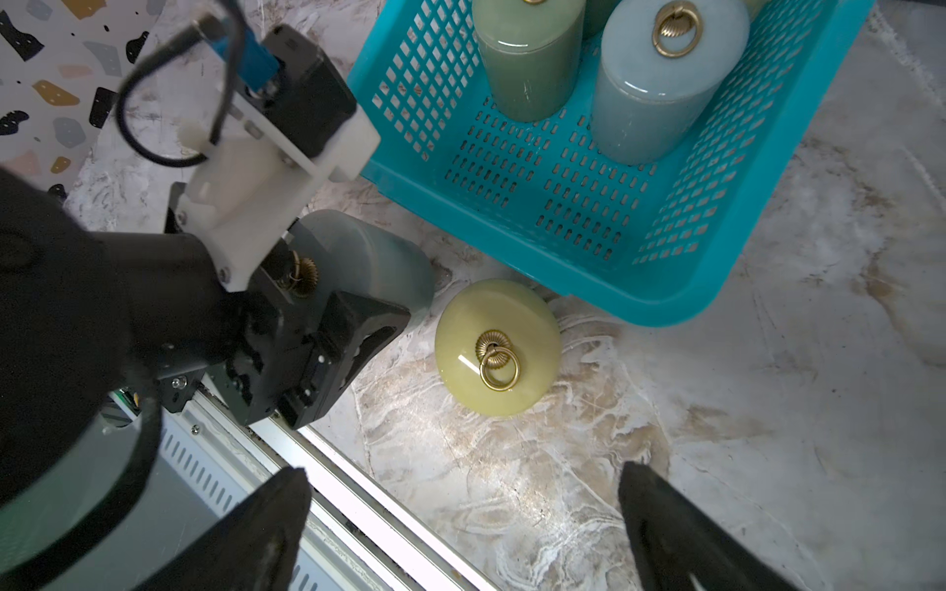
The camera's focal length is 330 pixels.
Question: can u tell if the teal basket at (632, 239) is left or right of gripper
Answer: right

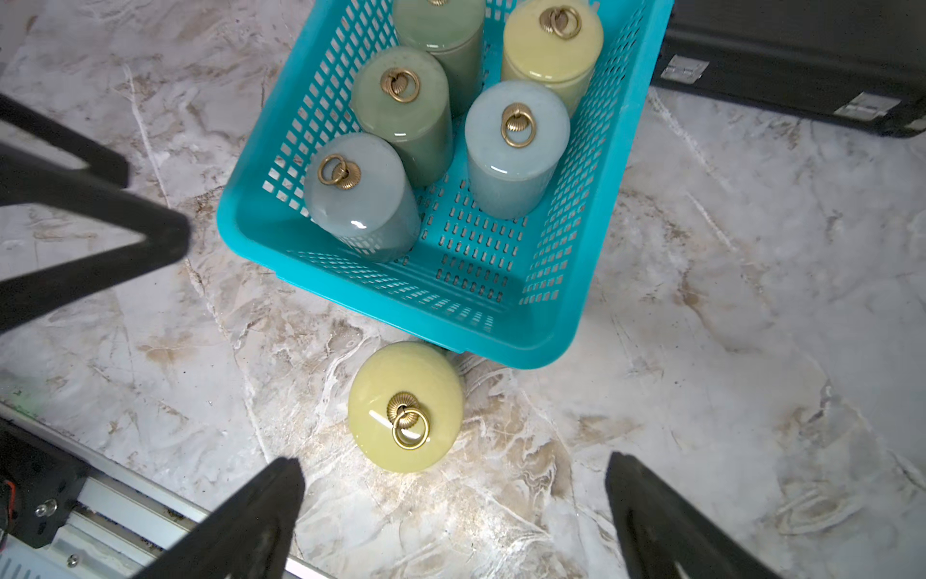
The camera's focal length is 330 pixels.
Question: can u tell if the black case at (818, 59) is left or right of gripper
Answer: right

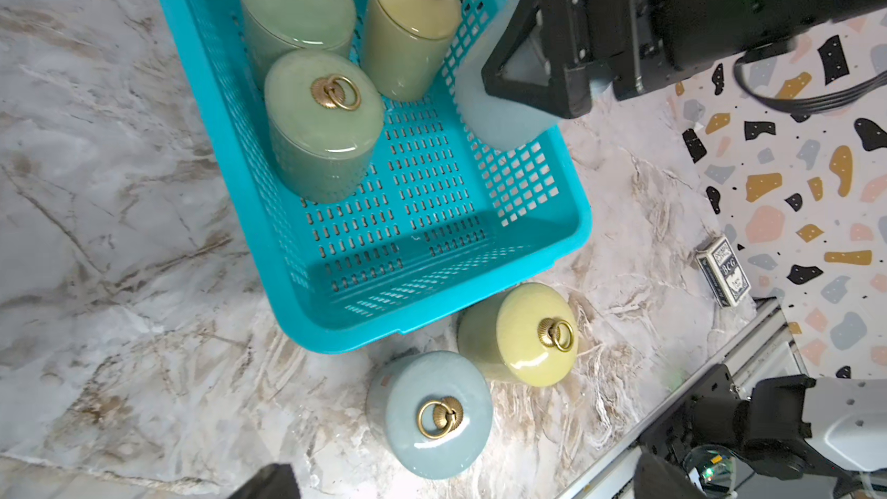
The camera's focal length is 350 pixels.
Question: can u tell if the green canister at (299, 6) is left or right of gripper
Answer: left

